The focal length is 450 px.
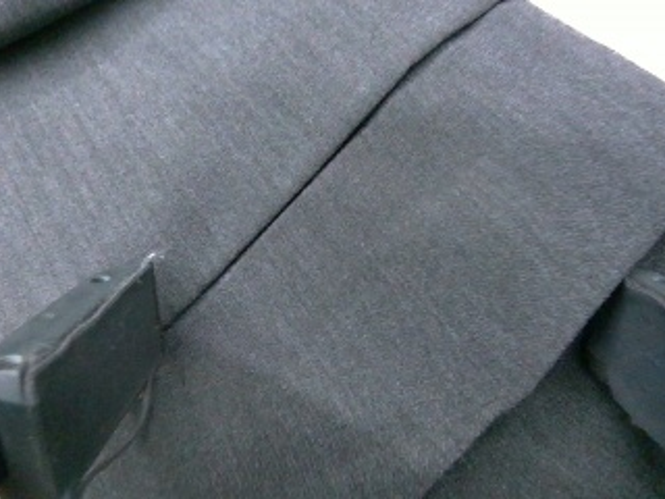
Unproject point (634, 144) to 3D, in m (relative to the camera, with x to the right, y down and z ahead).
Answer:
(0.067, -0.023, 0.100)

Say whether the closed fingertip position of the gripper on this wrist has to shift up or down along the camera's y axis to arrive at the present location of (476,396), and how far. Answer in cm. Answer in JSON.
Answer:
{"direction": "down", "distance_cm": 2.3}

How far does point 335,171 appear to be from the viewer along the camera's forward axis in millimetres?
116

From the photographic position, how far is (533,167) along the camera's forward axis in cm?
10.4

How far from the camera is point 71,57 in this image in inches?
6.41

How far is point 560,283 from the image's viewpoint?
0.303ft

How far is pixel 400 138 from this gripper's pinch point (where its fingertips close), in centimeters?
3.6

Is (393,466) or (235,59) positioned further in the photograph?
(235,59)

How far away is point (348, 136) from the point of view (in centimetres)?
11.9

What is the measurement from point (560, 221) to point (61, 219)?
0.13 meters

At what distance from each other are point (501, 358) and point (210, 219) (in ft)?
0.25

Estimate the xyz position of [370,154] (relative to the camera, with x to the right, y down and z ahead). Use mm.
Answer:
(10, -24, 116)

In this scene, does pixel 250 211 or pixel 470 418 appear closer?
pixel 470 418

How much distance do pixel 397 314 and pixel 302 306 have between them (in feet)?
0.07

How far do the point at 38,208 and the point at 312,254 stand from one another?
0.08 m

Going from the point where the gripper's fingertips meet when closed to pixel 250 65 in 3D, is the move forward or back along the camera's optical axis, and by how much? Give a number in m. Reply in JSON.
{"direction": "forward", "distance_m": 0.025}

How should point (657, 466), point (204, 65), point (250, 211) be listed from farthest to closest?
point (204, 65) → point (250, 211) → point (657, 466)

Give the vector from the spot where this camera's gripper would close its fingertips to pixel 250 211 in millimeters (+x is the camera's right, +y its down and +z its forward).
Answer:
(-29, -16, 1)

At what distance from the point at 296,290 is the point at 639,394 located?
0.07m

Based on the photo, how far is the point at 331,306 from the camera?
3.91 inches

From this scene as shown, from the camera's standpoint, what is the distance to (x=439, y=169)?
11.0cm

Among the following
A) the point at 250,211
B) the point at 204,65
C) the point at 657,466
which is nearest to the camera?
the point at 657,466

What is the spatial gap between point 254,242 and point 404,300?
0.04 meters

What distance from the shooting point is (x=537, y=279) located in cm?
9.4

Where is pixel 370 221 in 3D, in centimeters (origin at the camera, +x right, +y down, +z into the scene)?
(0.9, -0.7, 10.8)

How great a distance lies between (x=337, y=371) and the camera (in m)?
0.10
